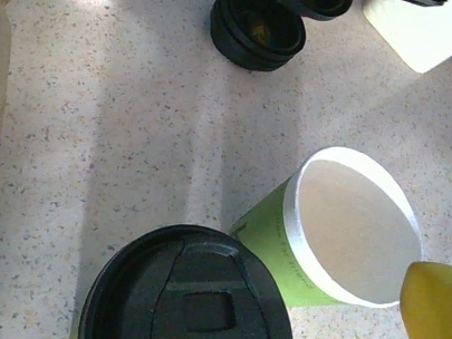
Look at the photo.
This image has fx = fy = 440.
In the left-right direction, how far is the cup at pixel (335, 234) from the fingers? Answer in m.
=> The left/right gap between the gripper fingers and the cup at pixel (335, 234) measures 0.076m to the right.
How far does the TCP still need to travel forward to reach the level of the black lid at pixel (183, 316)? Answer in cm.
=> The fingertips would come level with the black lid at pixel (183, 316) after a forward move of 4.2cm.
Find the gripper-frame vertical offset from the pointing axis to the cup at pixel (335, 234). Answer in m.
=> The up/down move of the end effector in its own frame that lines it up with the cup at pixel (335, 234) is 0.085m down.
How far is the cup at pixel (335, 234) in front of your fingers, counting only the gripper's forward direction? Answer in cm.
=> The gripper's remaining advance to be level with the cup at pixel (335, 234) is 11.4cm.
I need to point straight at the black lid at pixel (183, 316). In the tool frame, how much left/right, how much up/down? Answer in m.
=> The in-plane displacement from the gripper axis to the black lid at pixel (183, 316) amounts to 0.003m to the left and 0.062m down.
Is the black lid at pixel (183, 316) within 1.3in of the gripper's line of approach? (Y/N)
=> N
